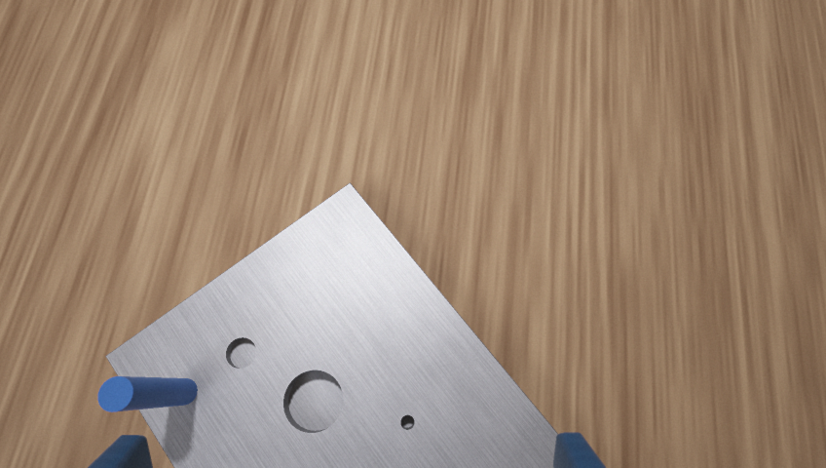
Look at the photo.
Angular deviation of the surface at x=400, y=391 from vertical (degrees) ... 90°
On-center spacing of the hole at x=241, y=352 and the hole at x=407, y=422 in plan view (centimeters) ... 7 centimeters
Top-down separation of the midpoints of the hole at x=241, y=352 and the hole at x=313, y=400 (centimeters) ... 4 centimeters
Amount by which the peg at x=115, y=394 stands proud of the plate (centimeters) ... 5 centimeters
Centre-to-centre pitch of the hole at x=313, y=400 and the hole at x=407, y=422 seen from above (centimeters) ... 4 centimeters
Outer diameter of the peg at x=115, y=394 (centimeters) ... 1 centimeter
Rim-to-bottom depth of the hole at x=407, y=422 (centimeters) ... 1 centimeter
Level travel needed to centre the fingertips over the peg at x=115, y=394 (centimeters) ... 8 centimeters
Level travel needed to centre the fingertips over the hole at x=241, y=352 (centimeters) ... 6 centimeters
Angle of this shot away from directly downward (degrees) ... 18°
